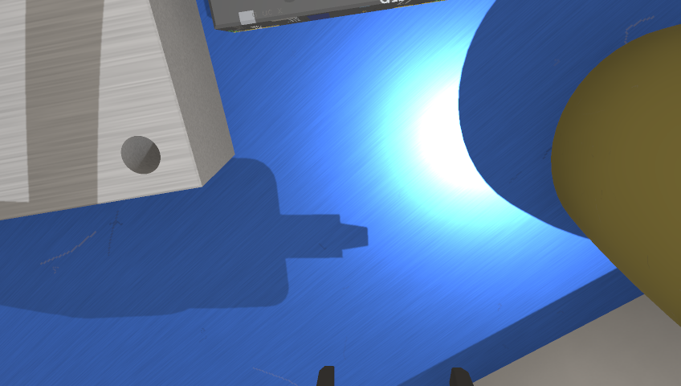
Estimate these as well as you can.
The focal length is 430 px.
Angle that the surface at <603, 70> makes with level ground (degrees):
82
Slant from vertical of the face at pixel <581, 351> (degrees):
0
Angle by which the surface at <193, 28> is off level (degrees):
90
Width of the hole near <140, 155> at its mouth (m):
0.009
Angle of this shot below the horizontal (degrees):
72
